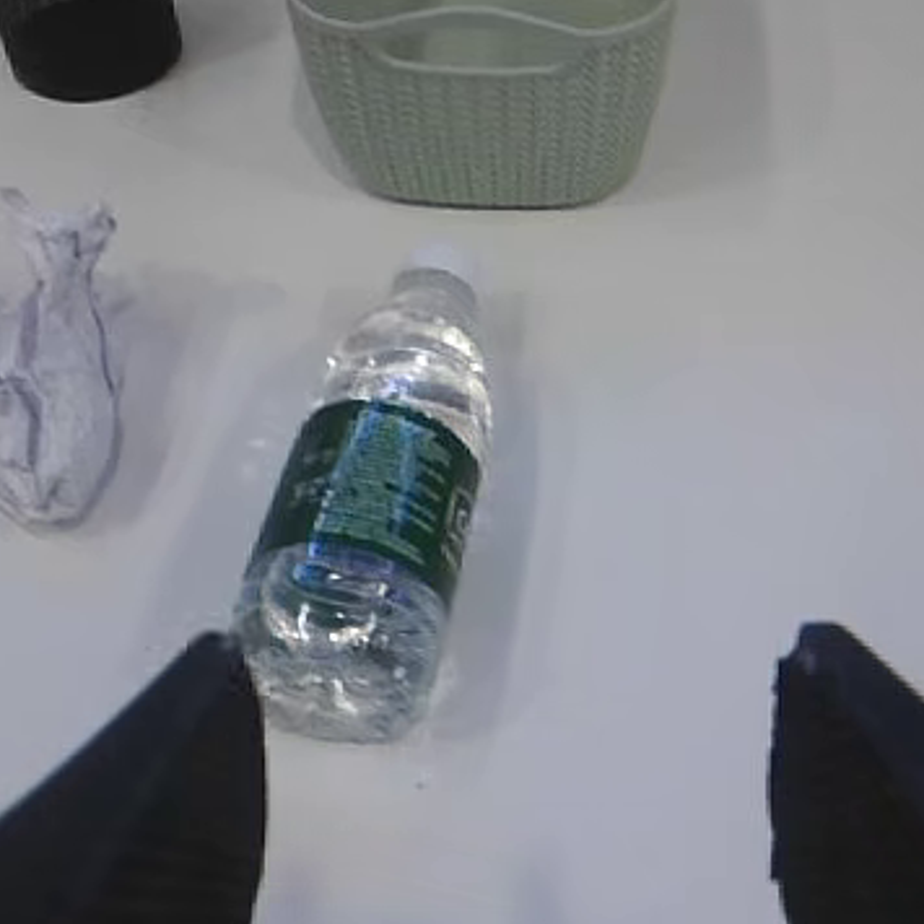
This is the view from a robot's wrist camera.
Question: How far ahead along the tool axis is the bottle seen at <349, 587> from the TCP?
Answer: 0.195 m in the pointing direction.

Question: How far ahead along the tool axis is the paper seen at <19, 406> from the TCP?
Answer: 0.284 m in the pointing direction.

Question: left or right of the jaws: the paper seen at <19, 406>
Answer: Left!

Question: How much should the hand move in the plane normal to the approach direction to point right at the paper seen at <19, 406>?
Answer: The in-plane displacement from the gripper axis to the paper seen at <19, 406> amounts to 0.156 m to the left and 0.102 m down.

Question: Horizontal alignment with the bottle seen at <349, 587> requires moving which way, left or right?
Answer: Looks like left.

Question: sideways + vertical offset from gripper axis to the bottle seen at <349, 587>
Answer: Move 0.041 m to the left and 0.116 m down.

